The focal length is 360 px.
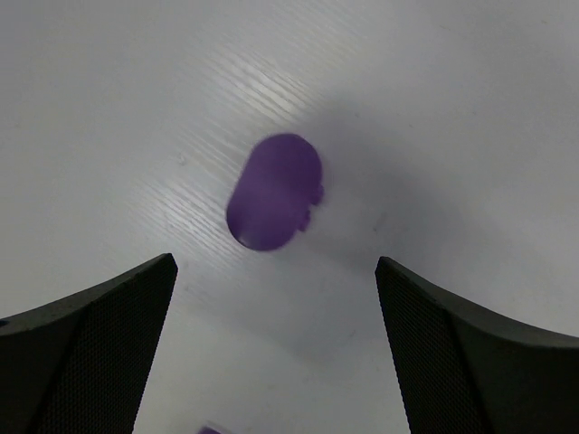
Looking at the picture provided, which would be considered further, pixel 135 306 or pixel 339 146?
pixel 339 146

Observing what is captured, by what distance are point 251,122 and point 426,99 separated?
9.7 centimetres

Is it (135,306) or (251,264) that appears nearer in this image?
(135,306)

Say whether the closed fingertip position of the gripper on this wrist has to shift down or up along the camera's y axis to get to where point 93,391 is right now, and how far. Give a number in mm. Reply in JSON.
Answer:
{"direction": "down", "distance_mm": 26}

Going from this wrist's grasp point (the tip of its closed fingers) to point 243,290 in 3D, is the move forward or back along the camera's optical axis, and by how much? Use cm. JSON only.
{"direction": "forward", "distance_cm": 7.5}

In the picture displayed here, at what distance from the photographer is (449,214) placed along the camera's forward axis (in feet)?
0.669

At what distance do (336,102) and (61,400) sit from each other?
17.4 cm

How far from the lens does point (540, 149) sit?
192 mm

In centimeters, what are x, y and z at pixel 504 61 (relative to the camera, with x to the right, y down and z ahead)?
(11.3, -8.3, 18.3)

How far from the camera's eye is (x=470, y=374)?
0.236 ft

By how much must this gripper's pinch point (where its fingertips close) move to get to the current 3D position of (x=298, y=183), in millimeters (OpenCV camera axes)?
(11, -35, 24)

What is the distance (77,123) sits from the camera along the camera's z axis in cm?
20.7

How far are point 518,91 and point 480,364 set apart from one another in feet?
0.570

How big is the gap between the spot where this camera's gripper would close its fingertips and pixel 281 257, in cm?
6.9

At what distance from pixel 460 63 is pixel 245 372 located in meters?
0.228

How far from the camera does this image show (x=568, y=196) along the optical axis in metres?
0.197

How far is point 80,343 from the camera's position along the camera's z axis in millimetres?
82

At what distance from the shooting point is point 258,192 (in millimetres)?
175

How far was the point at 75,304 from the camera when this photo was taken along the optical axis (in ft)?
0.294

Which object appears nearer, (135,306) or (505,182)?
(135,306)

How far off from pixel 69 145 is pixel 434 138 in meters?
0.213

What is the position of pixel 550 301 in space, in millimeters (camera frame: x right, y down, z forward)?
(159, 50, 213)

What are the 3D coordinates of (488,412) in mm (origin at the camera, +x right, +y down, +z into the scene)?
(39, 37, 67)

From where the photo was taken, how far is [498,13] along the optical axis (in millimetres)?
178

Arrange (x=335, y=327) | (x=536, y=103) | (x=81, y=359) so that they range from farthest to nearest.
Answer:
1. (x=335, y=327)
2. (x=536, y=103)
3. (x=81, y=359)

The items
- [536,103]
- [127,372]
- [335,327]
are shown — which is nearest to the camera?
[127,372]

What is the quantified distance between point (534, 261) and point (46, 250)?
304mm
